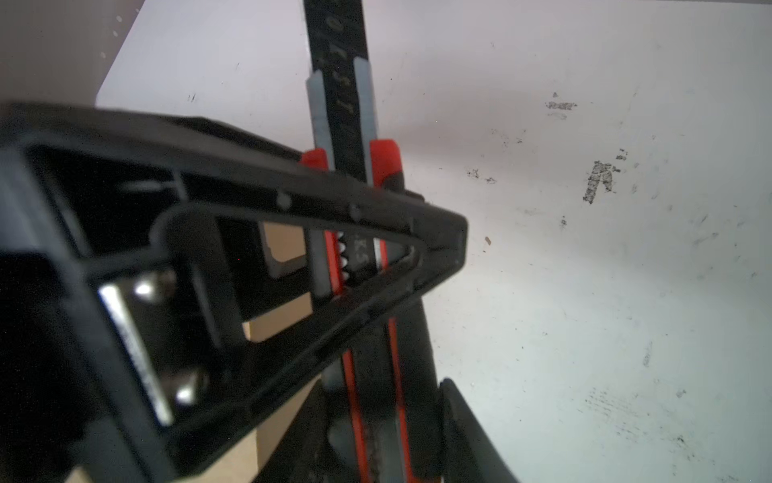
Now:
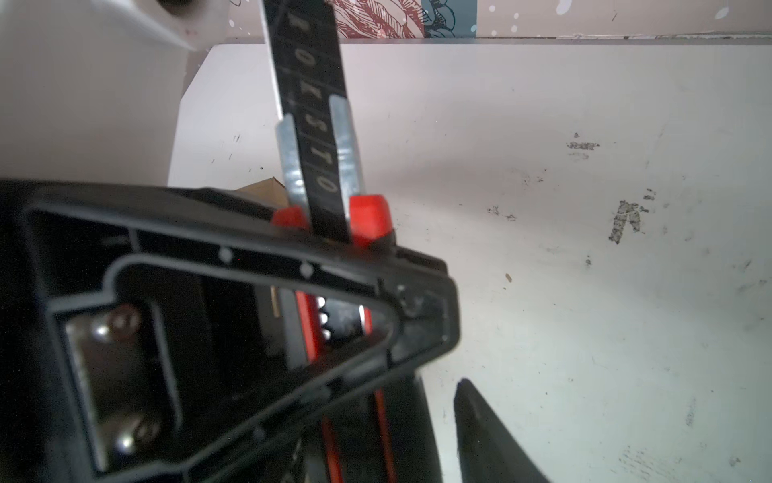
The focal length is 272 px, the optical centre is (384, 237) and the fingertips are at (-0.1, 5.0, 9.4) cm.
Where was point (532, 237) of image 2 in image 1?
[511, 199]
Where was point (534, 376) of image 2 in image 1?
[512, 332]
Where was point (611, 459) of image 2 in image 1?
[578, 400]
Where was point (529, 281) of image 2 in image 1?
[508, 243]
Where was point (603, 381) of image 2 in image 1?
[573, 333]
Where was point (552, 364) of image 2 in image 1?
[528, 320]
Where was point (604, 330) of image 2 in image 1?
[576, 286]
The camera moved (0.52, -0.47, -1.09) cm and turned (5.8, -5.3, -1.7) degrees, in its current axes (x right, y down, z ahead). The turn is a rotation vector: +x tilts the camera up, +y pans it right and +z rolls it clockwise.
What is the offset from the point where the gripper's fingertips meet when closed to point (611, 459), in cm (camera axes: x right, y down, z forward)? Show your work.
Same point in image 1: (578, 400)
Lens distortion: small
With the camera's turn undone = (578, 400) rotated by (-5.8, 5.3, 1.7) degrees = (630, 462)
Disparity in x = 630 - 611 = 19 px
Pixels from centre = 630 - 384 = 246 px
Depth = (focal length · move right - pixels from centre · move ahead) / disparity = (272 · 0.52 - 246 · (-1.09)) / 19 = (141.44 - (-268.14)) / 19 = 409.58 / 19 = 21.6 cm
Right of the camera ≈ 18.2 cm
Down from the camera ≈ 16.6 cm
Offset = (right, down, depth) - fingertips = (18.2, 16.6, 21.6) - (-0.1, 5.0, 9.4) = (18.3, 11.6, 12.2) cm
Between the fingers? no
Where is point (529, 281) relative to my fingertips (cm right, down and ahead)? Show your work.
Same point in image 1: (508, 243)
Lens distortion: small
With the camera's turn undone = (508, 243) rotated by (-5.8, 5.3, 1.7) degrees = (540, 276)
Disparity in x = 540 - 529 = 11 px
Pixels from centre = 540 - 384 = 156 px
Depth = (focal length · move right - pixels from centre · move ahead) / disparity = (272 · 0.52 - 156 · (-1.09)) / 11 = (141.44 - (-170.04)) / 11 = 311.48 / 11 = 28.3 cm
Right of the camera ≈ 15.1 cm
Down from the camera ≈ 4.3 cm
Offset = (right, down, depth) - fingertips = (15.1, 4.3, 28.3) - (-0.1, 5.0, 9.4) = (15.2, -0.7, 18.9) cm
Between the fingers? no
